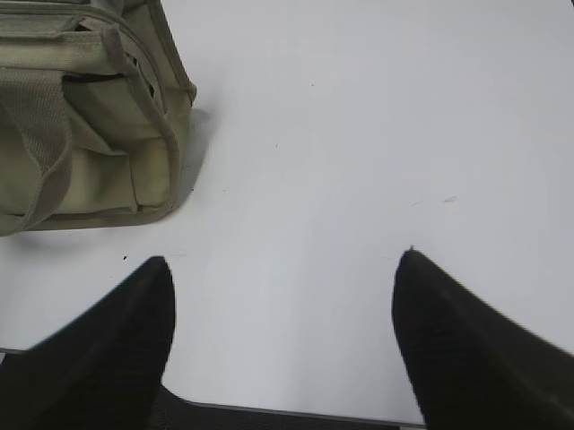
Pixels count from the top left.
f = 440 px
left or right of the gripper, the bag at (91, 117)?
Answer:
left
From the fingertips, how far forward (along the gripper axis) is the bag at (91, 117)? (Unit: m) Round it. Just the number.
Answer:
0.21
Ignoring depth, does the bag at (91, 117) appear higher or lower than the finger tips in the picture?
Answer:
higher
